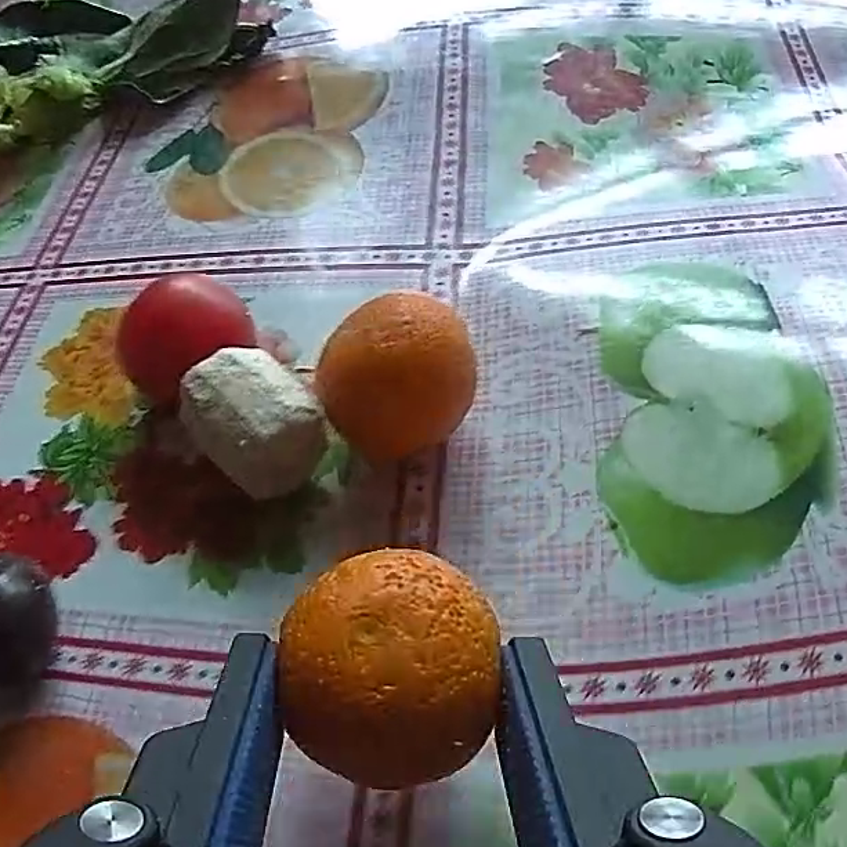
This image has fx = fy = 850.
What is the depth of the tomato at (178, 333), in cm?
19.4
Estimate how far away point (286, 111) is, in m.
0.280
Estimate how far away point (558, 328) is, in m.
0.196
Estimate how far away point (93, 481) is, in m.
0.192
